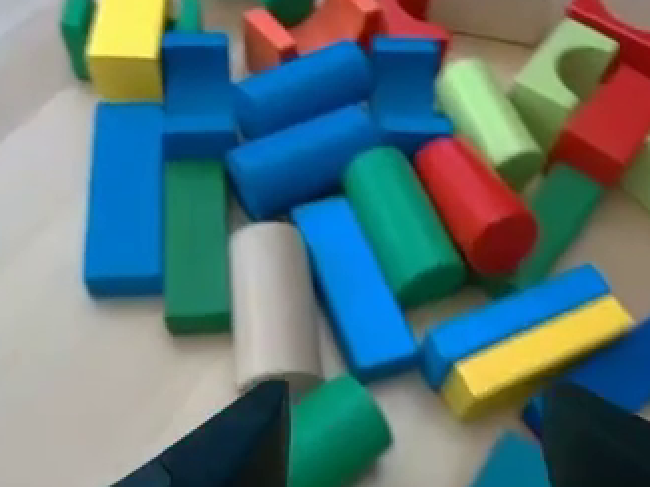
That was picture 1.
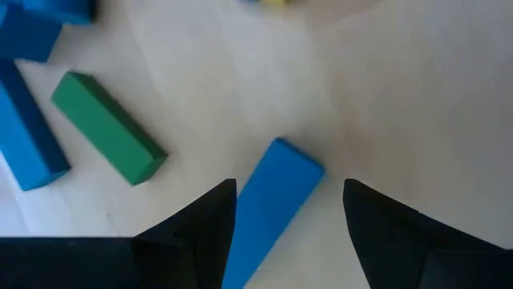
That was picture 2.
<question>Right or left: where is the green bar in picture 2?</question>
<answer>Left</answer>
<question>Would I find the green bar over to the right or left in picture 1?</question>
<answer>Left</answer>
